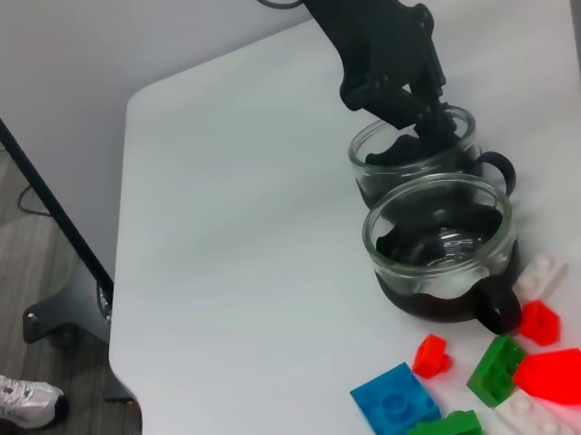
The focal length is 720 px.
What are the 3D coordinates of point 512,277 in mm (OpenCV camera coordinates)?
(112, 31, 375)

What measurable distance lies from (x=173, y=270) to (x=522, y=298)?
0.776 ft

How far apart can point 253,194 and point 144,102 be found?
24.2 cm

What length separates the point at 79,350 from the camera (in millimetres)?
1652

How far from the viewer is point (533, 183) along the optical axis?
17.58 inches

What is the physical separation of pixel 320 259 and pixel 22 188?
211.8 cm

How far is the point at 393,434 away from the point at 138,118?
46.0cm

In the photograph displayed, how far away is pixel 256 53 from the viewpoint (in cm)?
72.2

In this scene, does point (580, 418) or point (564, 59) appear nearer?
point (580, 418)

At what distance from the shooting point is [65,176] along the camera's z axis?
2.631 feet

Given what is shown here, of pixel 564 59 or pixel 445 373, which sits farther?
pixel 564 59

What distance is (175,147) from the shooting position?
63.2 centimetres

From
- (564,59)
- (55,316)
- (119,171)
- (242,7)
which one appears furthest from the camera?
(55,316)

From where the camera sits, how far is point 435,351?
14.14 inches

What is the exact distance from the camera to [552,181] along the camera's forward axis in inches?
17.43

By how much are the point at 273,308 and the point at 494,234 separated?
0.137 metres

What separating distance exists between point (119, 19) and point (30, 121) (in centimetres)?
14.8

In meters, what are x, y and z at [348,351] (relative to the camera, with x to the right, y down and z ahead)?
(0.031, 0.073, 0.395)

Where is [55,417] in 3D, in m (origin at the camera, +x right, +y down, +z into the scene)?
(-0.492, 0.419, 1.506)

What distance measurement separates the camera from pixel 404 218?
41.0 cm

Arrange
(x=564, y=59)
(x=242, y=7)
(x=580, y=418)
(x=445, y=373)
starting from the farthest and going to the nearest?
(x=242, y=7) > (x=564, y=59) > (x=445, y=373) > (x=580, y=418)

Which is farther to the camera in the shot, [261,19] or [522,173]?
[261,19]

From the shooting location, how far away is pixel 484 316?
365 millimetres
